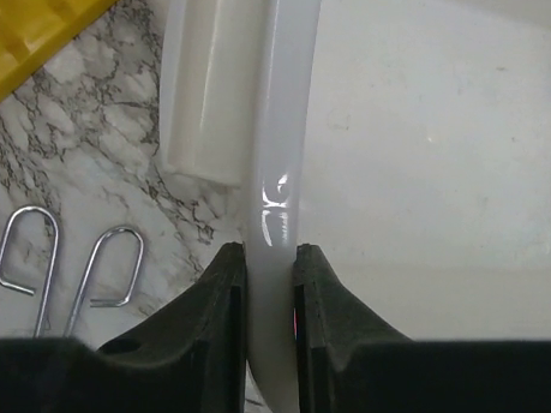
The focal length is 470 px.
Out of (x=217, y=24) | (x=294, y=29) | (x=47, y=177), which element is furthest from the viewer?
(x=47, y=177)

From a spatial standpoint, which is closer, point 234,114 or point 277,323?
point 277,323

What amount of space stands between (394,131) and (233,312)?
234 mm

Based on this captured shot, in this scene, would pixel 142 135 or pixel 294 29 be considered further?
pixel 142 135

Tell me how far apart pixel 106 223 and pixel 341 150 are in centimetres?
15.0

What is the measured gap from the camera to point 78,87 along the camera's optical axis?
0.275 metres

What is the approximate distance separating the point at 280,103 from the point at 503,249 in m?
0.270

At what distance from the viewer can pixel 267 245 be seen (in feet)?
0.391

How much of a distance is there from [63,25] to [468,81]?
253mm

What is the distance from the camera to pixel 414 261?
0.318 metres

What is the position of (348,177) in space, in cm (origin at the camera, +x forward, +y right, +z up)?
(30.2, 4.7, 1.9)

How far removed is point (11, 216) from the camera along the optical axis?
26.7cm

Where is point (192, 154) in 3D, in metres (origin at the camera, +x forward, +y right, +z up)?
(0.146, -0.025, 0.016)

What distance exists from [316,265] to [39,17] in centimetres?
22.8

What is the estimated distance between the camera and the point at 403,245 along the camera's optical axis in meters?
0.315

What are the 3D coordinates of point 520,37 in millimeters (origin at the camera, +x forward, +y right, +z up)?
(310, 168, 115)

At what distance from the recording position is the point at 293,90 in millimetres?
117

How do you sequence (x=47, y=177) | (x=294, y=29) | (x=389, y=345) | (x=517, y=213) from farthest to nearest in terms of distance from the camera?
1. (x=517, y=213)
2. (x=47, y=177)
3. (x=294, y=29)
4. (x=389, y=345)

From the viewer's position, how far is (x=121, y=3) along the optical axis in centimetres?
27.9

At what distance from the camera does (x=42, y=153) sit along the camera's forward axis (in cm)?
27.2

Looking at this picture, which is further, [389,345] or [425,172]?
[425,172]

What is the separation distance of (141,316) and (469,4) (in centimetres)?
28.9

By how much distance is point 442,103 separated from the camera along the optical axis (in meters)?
0.307
